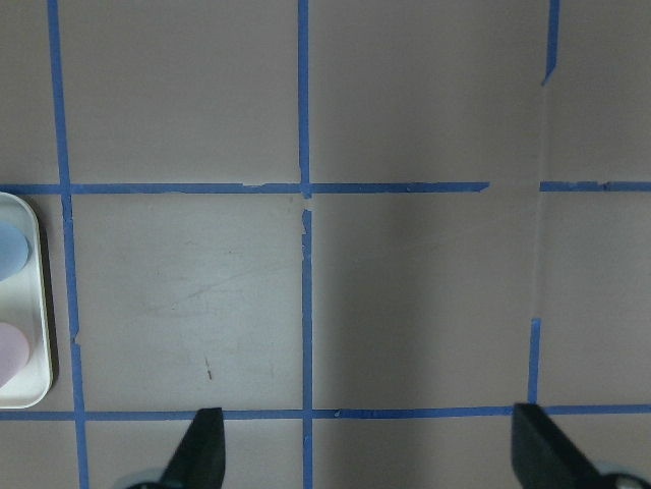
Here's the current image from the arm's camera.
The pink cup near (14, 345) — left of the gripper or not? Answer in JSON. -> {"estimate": true}
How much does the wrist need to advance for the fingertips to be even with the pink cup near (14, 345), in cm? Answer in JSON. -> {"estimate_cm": 29.1}
